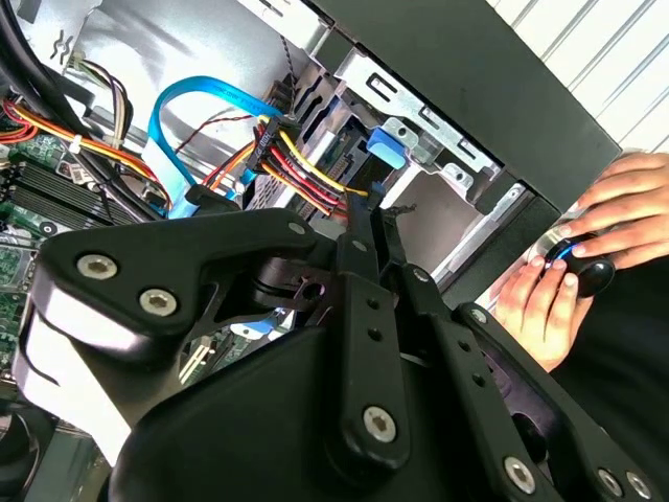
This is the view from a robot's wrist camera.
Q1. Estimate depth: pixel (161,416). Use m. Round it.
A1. 0.06 m

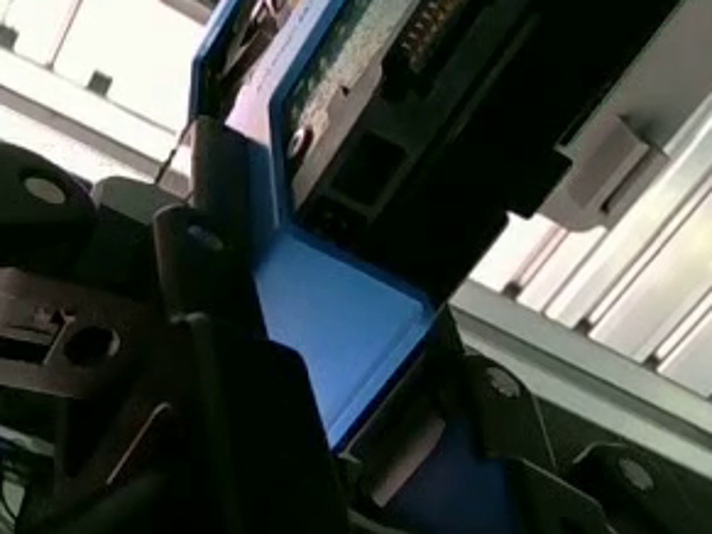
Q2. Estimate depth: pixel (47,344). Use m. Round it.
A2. 0.11 m

